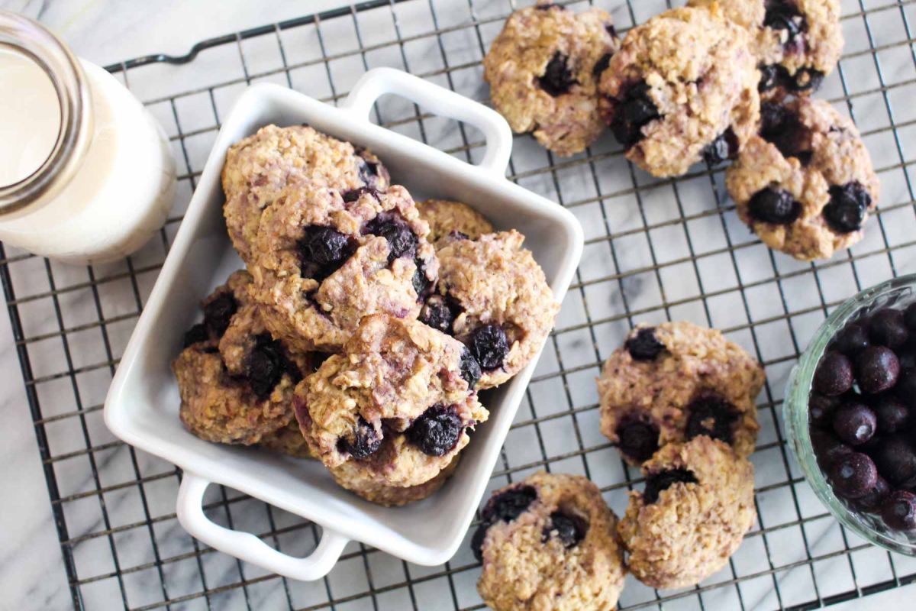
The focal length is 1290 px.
the stack of cookies @ column 357, row 318 breadth: 10.3 cm
the white square ceramic dish width (real): 12.0 cm
nearest to cam (the white square ceramic dish|the stack of cookies @ column 357, row 318): the stack of cookies
Euclidean the stack of cookies @ column 357, row 318–the ceramic dish handle @ column 437, row 106: 9.0 cm
the round cookie @ column 390, row 405 width (real): 5.2 cm
the ceramic dish handle @ column 437, row 106 len: 5.2 cm
depth order the round cookie @ column 390, row 405 vs the ceramic dish handle @ column 437, row 106 - farther: the ceramic dish handle
